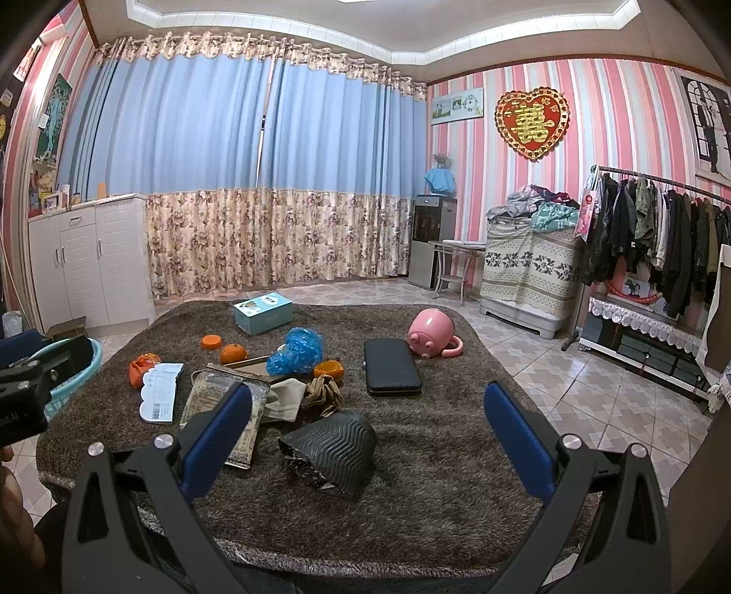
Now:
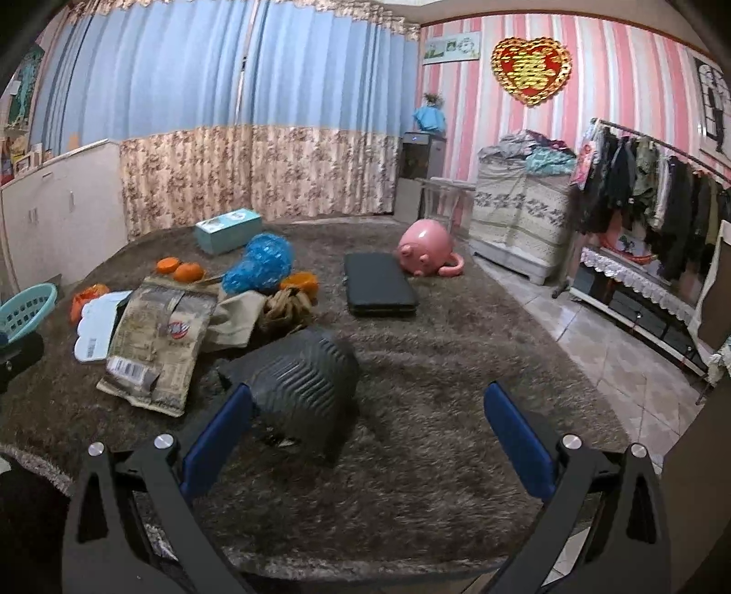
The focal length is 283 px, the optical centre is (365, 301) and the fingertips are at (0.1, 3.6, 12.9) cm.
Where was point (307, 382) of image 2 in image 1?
[343, 448]
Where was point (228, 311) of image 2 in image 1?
[277, 394]
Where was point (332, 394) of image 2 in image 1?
[359, 456]
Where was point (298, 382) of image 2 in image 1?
[337, 448]
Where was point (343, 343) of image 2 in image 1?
[365, 421]
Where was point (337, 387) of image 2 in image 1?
[362, 451]
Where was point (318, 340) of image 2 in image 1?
[349, 421]
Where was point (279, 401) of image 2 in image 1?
[326, 460]
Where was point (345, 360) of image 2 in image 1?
[367, 434]
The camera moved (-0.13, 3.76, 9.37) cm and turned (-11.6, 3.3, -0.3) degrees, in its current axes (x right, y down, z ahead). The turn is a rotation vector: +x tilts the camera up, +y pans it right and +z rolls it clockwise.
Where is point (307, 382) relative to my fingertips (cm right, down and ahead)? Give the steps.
Same point in image 1: (343, 448)
Lens distortion: large, but it has little effect on this depth
Corrected for the turn = (343, 448) rotated by (11.6, -3.3, 0.3) degrees = (328, 382)
Shift in x = 328 − 307 = 21 px
Pixels from centre = 328 − 365 = -37 px
Depth = (focal length × move right − pixels from centre × move ahead) / shift = (283 × (-0.13) − (-37) × 9.37) / 21 = (-36.79 − (-346.69)) / 21 = 309.9 / 21 = 14.8 cm
Right of the camera ≈ -3.2 cm
Down from the camera ≈ 4.4 cm
Offset = (right, down, depth) − fingertips = (-3.2, 4.4, 14.8) − (0.1, 3.6, 12.9) = (-3.3, 0.8, 1.9) cm
If I closed now, would that point be between the fingertips? no
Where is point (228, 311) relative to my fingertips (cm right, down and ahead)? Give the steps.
Same point in image 1: (277, 394)
Lens distortion: too large to triangulate
Depth ≈ 24.0 cm
Right of the camera ≈ -12.7 cm
Down from the camera ≈ 1.0 cm
Offset = (right, down, depth) − fingertips = (-12.7, 1.0, 24.0) − (0.1, 3.6, 12.9) = (-12.8, -2.6, 11.1) cm
If I closed now, would that point be between the fingertips? no
